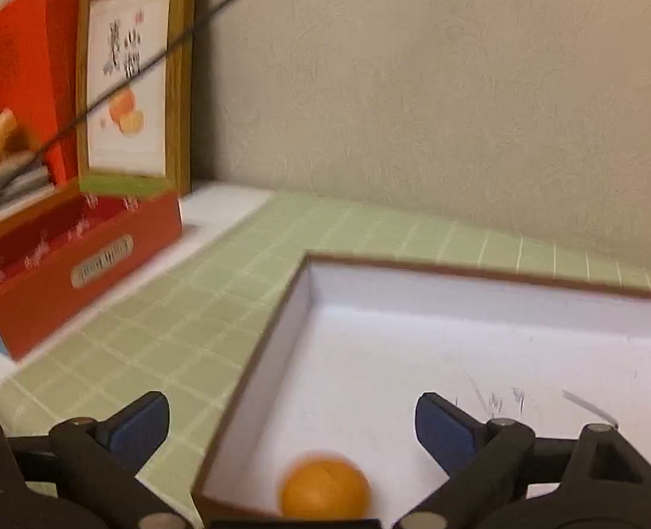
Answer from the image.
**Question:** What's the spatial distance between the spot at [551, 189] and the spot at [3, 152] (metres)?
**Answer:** approx. 0.857 metres

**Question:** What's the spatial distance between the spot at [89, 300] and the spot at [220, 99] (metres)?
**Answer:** approx. 0.355 metres

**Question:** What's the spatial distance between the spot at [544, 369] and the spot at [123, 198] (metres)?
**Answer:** approx. 0.460 metres

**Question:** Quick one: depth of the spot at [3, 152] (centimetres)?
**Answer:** approx. 62.9 centimetres

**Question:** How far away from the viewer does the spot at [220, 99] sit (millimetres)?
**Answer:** approx. 577 millimetres

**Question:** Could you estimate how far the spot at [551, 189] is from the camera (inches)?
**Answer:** approx. 17.6 inches

